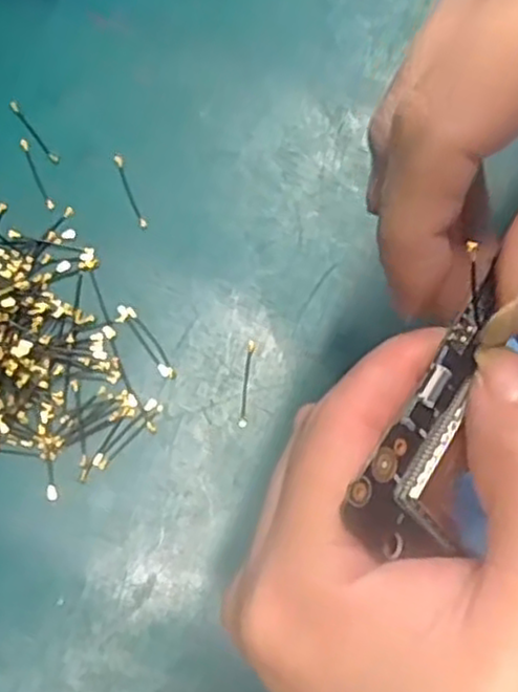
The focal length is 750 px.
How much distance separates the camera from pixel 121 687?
0.216 meters

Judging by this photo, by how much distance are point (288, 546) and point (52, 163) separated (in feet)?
0.564

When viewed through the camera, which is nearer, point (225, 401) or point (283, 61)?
point (225, 401)

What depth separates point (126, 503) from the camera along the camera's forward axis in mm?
226

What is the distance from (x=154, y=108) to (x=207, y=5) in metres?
0.049

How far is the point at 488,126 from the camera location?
124mm

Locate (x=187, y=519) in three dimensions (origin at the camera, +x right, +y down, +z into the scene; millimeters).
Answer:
(-22, 53, 225)

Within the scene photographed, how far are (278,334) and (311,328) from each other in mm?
11

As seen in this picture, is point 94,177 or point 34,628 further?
point 94,177

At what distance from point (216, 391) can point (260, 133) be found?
0.297ft

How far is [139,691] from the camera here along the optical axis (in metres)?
0.216

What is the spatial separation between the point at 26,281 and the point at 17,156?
1.77 inches

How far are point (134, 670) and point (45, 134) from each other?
17.5 centimetres

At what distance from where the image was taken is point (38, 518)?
22.4cm

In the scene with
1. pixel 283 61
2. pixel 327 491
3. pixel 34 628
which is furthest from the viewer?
pixel 283 61

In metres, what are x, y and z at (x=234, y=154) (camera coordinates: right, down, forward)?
(-0.008, -0.065, 0.257)

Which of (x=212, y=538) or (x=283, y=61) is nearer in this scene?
(x=212, y=538)

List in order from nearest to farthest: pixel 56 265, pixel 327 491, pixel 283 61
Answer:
pixel 327 491, pixel 56 265, pixel 283 61

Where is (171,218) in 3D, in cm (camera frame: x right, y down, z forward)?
(-2.9, -4.2, 24.9)

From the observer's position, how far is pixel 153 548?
222 mm

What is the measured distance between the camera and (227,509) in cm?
22.7

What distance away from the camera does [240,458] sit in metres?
0.231

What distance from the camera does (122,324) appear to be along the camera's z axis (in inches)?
9.41
